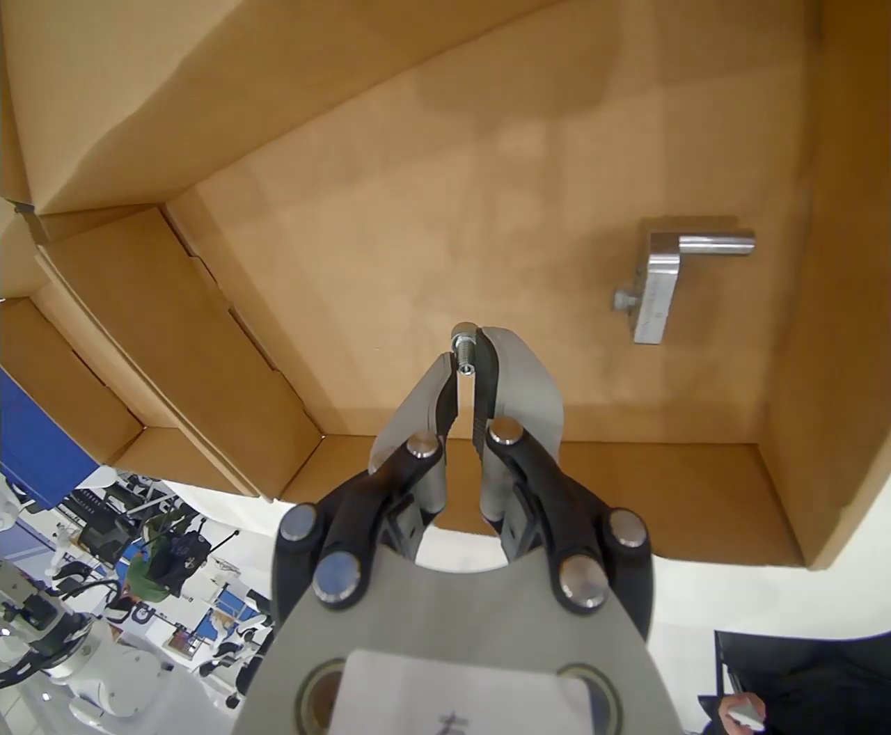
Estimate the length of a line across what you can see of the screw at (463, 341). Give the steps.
True size ≈ 1.9 cm
Endpoints: (462, 373), (464, 322)
Size in pixels = sqrt((464 - 462)^2 + (373 - 322)^2) = 51 px
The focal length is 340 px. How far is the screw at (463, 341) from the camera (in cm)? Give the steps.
Distance = focal length * true size / size in pixels = 340 * 1.9 / 51 = 12.7 cm
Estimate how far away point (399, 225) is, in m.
0.156
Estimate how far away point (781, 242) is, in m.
0.119
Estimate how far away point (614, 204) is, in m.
0.128
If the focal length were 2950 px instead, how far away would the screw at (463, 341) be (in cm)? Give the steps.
Distance = focal length * true size / size in pixels = 2950 * 1.9 / 51 = 109.9 cm
